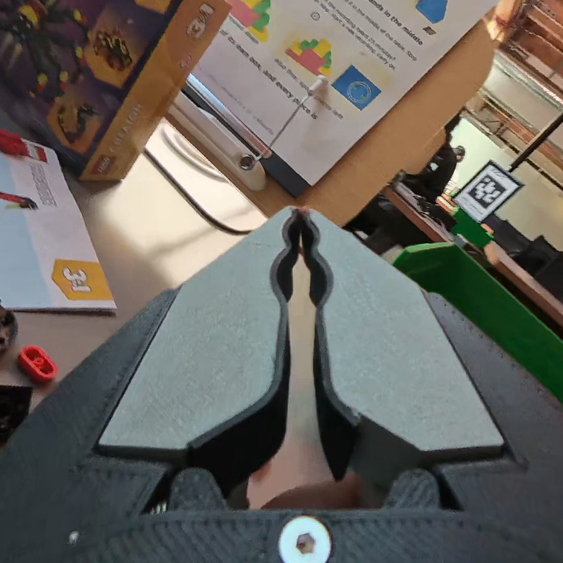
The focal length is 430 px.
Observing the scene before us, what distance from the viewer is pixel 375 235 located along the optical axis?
1.91 metres

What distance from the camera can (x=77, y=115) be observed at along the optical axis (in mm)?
262

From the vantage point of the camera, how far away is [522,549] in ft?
0.17

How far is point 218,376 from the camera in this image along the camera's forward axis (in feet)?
0.26

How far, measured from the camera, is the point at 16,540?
58 millimetres

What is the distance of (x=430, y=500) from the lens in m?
0.06

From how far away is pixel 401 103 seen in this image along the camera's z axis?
1.019 ft

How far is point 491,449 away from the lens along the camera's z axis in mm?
65

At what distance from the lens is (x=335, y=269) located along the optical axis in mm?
102
